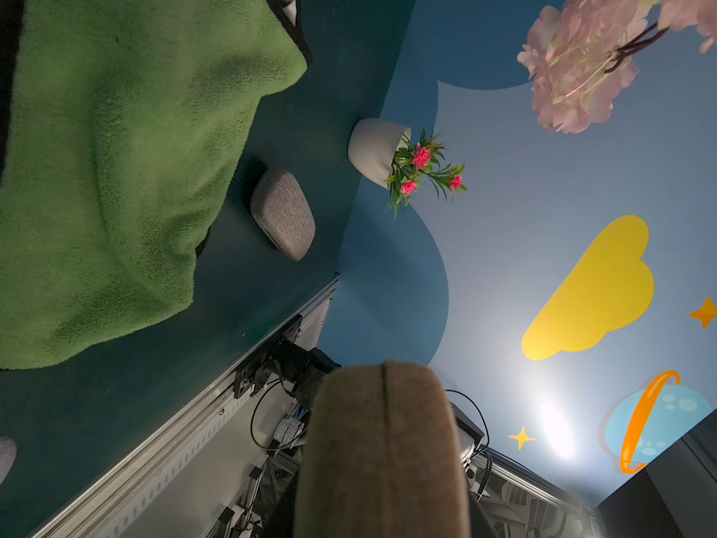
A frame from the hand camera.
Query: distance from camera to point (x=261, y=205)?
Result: roughly 12.4 in
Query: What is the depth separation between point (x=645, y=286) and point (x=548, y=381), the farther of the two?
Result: roughly 4.9 in
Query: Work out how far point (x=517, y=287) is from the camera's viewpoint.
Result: roughly 26.2 in
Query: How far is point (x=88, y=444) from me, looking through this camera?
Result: roughly 10.3 in
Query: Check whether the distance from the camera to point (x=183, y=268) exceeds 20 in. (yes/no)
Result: no
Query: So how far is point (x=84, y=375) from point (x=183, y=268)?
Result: roughly 4.2 in
